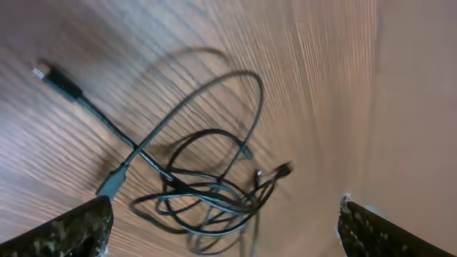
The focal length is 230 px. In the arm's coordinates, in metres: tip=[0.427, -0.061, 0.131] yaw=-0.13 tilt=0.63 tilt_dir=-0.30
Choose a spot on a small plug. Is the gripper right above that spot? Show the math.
Small plug: pixel (110, 186)
Going straight down, the gripper lands at: (129, 95)
Error right in the image: about -0.036 m
Error up in the image: about -0.083 m
Image right, in the arm's axes = (cos(yaw), sin(yaw)) = (cos(-0.13), sin(-0.13)) = (0.992, -0.130)
Image up, in the arm's axes = (-sin(yaw), cos(yaw)) = (0.130, 0.992)
Move = error right * image right + error up * image up = -0.036 * (0.992, -0.130) + (-0.083) * (0.130, 0.992) = (-0.047, -0.078) m
Target = tip + move = (0.427, -0.061) + (-0.047, -0.078) = (0.380, -0.139) m
Distance to move = sqrt((-0.047)^2 + (-0.078)^2) = 0.091 m
Lined up (within 0.02 m)? 0.091 >= 0.02, so no
